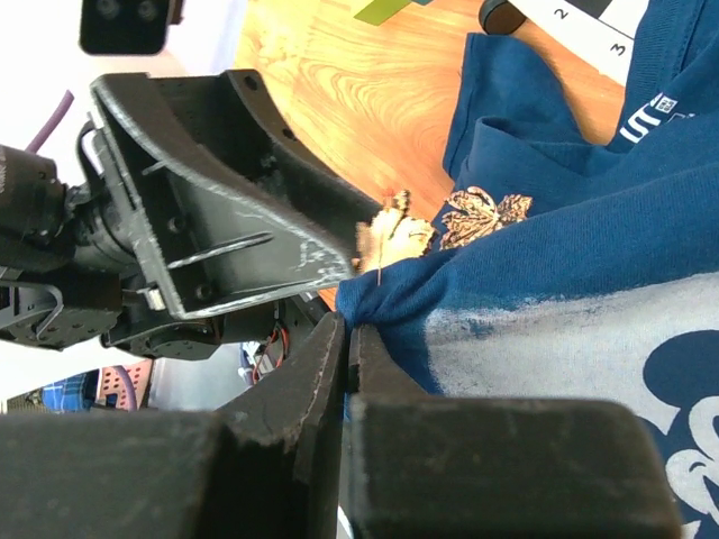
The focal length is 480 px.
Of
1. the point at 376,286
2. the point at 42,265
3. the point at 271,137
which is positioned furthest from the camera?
the point at 42,265

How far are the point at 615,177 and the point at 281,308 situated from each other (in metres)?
0.318

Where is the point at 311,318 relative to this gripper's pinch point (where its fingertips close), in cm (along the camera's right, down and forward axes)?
(-3.9, 2.6, 28.0)

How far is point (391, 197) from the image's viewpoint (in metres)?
0.349

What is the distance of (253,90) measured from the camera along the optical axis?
9.13 inches

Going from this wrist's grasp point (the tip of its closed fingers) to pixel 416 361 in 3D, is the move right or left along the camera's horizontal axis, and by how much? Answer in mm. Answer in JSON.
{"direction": "right", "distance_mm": 19}

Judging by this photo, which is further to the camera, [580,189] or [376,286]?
[580,189]

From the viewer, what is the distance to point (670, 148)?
190mm

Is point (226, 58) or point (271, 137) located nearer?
point (271, 137)

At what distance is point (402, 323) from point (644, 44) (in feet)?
0.572

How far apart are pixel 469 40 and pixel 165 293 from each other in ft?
0.725

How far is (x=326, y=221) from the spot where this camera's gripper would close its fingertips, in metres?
0.079

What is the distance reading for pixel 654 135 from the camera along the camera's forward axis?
0.195 metres

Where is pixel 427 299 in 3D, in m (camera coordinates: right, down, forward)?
(0.019, 0.008, 0.137)

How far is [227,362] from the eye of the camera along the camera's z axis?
1.917 ft

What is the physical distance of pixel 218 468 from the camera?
3.9 cm

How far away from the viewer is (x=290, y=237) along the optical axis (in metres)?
0.177

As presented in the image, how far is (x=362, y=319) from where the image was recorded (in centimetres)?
13.4

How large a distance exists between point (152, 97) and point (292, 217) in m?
0.073

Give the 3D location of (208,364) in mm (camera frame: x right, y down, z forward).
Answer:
(-198, 125, 637)

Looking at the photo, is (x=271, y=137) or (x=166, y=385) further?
(x=166, y=385)

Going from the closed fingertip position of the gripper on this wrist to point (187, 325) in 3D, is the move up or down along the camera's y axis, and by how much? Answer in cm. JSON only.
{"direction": "down", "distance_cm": 2.7}

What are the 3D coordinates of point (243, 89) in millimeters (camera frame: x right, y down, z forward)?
(-54, -85, 226)

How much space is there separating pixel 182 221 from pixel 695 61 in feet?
0.697

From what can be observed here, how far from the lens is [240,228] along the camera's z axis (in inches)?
7.39

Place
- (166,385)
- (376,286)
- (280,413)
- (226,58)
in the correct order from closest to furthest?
(280,413) < (376,286) < (226,58) < (166,385)

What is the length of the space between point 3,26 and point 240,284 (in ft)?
1.663
